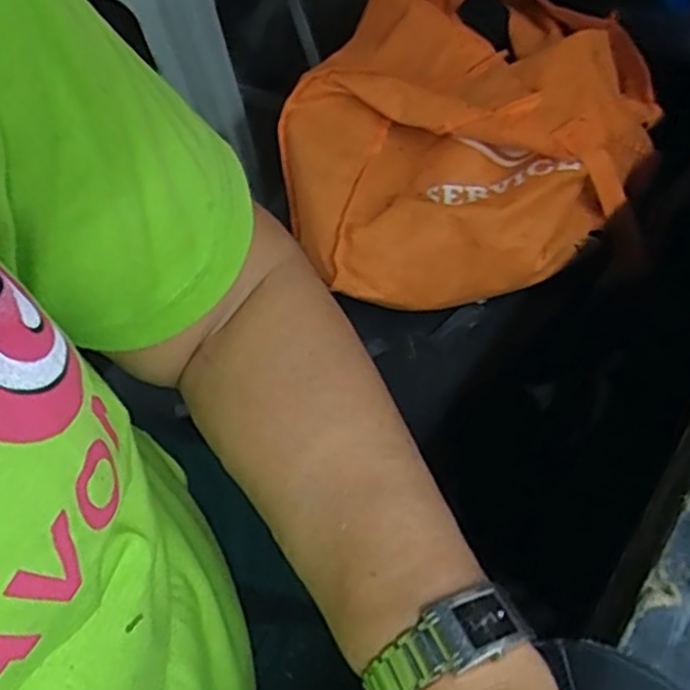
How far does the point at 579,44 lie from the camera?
55.9 cm

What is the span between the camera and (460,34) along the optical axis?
0.62m

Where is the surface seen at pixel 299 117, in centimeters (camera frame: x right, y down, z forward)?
(-3.8, -19.4, 59.7)

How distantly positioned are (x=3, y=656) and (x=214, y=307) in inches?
5.64

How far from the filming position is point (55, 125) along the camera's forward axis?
0.21 m

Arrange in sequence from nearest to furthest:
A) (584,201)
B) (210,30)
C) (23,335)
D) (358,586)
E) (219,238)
(23,335), (358,586), (219,238), (584,201), (210,30)

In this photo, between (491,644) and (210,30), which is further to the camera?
(210,30)

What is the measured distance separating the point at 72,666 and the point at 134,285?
0.423 feet

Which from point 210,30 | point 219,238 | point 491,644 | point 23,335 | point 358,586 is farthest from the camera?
point 210,30

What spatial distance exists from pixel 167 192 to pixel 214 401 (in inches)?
3.47

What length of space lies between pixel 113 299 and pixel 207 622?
16.0cm

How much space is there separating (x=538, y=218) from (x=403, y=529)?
1.092ft

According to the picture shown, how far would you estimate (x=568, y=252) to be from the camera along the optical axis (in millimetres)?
554

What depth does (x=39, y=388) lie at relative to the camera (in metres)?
0.20

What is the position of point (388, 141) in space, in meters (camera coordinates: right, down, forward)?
(0.037, -0.174, 0.598)

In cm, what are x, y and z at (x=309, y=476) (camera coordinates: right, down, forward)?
(-1.3, 5.0, 26.7)

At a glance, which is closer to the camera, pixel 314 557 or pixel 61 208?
pixel 61 208

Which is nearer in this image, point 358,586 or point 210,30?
point 358,586

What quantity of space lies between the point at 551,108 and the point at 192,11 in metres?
0.55

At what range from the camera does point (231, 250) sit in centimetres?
28.2

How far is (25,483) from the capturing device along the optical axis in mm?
187

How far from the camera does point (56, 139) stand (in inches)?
8.35

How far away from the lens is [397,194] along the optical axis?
1.872ft
